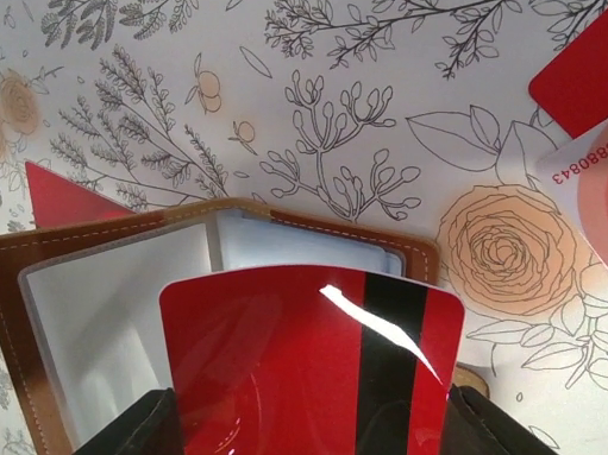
distant one of point <168, 402>, point <509, 86>: point <509, 86>
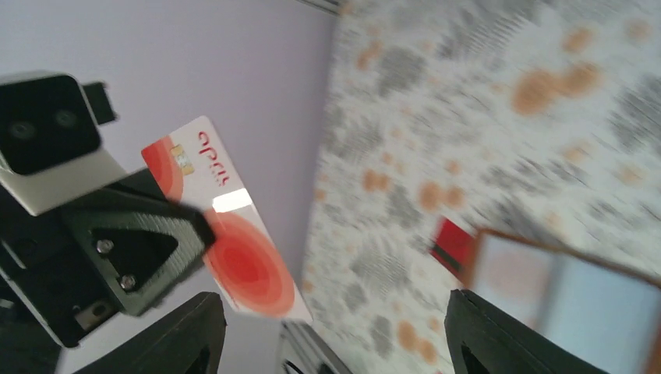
distant one of point <50, 60>, point <522, 301>: point <50, 60>
